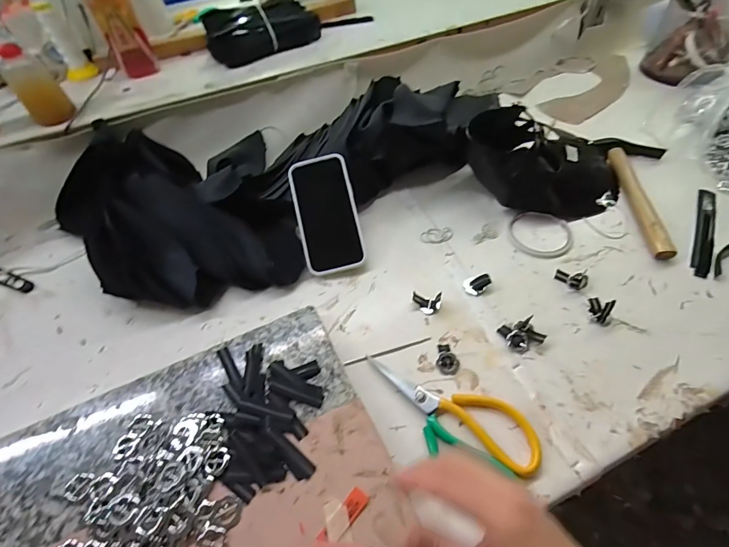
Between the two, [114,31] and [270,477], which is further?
[114,31]

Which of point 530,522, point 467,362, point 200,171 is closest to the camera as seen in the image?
point 530,522

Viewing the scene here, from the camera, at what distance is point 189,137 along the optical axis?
656 mm

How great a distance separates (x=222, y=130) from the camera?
67.9cm

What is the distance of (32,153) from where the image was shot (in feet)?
2.081

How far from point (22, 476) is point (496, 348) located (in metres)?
0.497

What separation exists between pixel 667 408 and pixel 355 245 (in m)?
0.385

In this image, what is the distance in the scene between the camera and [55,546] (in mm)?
325

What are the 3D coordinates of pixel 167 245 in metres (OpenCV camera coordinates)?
(-0.257, -0.037, 0.492)

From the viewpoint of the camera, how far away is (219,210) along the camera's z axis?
0.519 m

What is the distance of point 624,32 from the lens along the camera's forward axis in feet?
2.730

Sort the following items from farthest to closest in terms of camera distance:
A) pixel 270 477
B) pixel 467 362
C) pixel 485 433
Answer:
1. pixel 467 362
2. pixel 485 433
3. pixel 270 477

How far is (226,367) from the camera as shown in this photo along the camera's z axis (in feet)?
1.370

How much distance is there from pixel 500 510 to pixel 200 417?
0.960 feet

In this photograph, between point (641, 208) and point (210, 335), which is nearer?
point (210, 335)

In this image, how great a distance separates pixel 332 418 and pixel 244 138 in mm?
537

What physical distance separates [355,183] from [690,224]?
0.479m

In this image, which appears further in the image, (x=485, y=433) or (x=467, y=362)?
(x=467, y=362)

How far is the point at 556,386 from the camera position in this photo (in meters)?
0.407

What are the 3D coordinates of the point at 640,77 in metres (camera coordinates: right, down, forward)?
(0.554, -0.394, 0.760)

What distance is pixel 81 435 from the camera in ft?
1.255

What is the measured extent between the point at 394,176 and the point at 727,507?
1132 mm

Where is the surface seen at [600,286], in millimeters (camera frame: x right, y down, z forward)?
(297, 16, 476)
